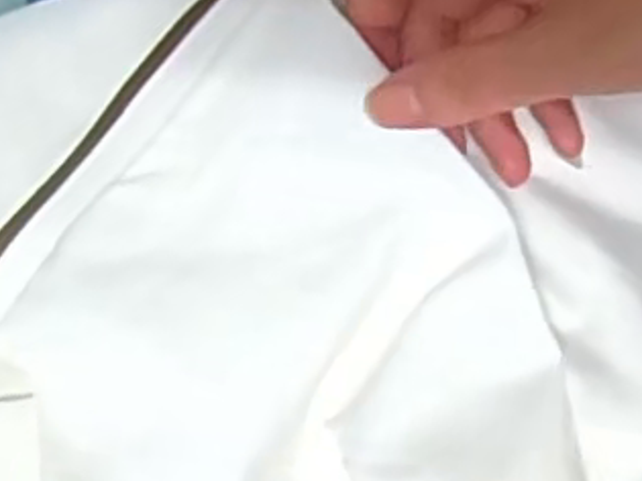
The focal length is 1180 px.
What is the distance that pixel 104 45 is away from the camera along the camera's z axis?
373 mm

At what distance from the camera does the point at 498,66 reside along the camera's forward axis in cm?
31.0

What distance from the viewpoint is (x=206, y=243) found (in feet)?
1.189

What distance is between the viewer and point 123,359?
36.5 centimetres

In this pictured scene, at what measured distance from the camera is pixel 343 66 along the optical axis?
342 mm

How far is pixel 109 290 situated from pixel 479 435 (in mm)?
120

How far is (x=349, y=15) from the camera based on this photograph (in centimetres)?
33.8

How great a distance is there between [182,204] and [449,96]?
9.3 centimetres

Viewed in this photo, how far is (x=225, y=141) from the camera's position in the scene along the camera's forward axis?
360 millimetres

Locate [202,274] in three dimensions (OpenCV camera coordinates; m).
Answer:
(-0.037, 0.010, 0.362)

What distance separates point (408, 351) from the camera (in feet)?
1.162

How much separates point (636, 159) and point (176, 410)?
0.163 metres

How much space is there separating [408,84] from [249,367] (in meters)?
0.100

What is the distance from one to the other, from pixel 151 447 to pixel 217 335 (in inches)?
1.60

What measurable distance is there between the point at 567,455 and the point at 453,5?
13.2 centimetres

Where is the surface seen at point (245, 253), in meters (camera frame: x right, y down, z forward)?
(-0.023, 0.004, 0.362)

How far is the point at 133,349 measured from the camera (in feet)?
1.196

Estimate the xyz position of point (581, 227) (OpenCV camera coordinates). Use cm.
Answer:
(7.8, -0.4, 36.8)
